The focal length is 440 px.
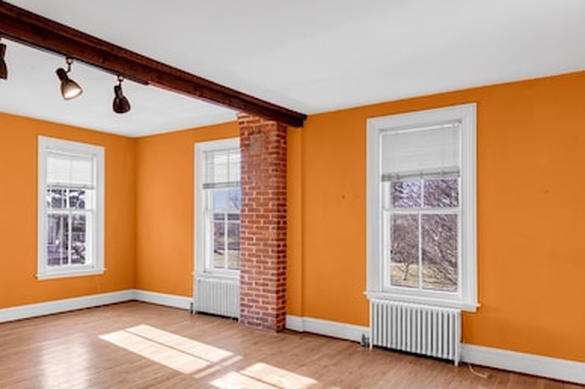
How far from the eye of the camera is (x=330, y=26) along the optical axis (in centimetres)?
312

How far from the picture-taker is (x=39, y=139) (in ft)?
18.9

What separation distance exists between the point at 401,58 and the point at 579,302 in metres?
2.64

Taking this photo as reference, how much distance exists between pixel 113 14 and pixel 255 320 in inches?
159

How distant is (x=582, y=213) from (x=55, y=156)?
6289mm

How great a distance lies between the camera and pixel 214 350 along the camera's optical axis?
14.9 feet

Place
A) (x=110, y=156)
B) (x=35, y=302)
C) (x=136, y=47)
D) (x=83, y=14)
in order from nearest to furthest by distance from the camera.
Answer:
(x=83, y=14), (x=136, y=47), (x=35, y=302), (x=110, y=156)

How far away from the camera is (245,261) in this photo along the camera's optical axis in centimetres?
577

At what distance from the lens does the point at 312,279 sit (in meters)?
5.57

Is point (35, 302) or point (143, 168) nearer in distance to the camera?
point (35, 302)

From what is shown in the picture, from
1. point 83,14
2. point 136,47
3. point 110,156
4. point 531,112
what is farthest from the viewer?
point 110,156

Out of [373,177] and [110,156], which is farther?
[110,156]

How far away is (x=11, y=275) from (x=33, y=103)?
231cm

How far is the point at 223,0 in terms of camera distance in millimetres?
2691

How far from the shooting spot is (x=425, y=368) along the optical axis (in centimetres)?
433

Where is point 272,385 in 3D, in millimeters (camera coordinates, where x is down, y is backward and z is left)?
(1625, -3681, 184)

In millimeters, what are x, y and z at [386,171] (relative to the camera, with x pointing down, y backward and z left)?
(-251, -5191, -1029)

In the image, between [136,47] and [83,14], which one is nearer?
[83,14]

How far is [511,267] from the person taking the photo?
176 inches

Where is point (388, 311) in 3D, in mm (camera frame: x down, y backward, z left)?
(1264, -4858, -998)

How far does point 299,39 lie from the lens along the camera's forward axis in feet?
11.0

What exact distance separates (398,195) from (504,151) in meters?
1.10

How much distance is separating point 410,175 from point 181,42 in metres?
2.88
